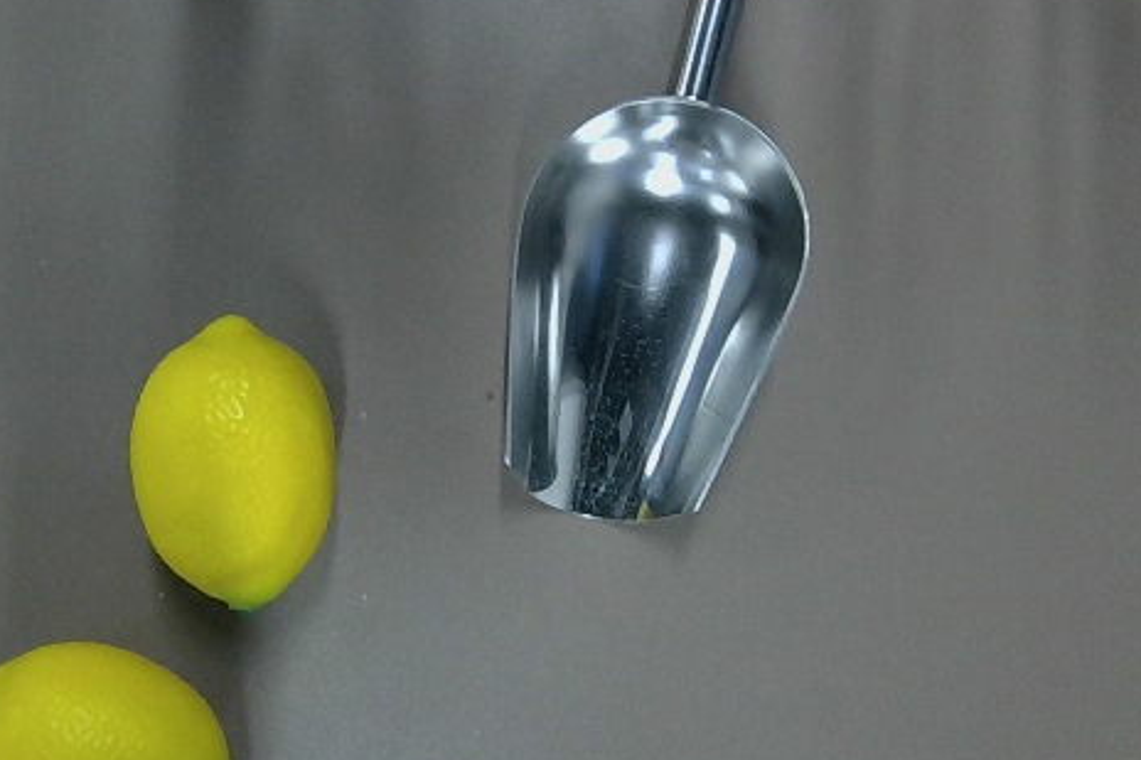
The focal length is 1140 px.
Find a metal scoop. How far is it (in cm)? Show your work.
Position in the image: (662, 237)
Opposite edges: (572, 135), (805, 213)
Size in the image = √((805 - 572)² + (213 - 135)²) = 246 px
Physical size ≈ 8.3 cm
Depth = focal length · physical size / size in the image = 1140 · 8.3 / 246 = 38.5 cm
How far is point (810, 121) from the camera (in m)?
0.431
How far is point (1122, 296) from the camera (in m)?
0.434
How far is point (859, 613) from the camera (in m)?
0.420
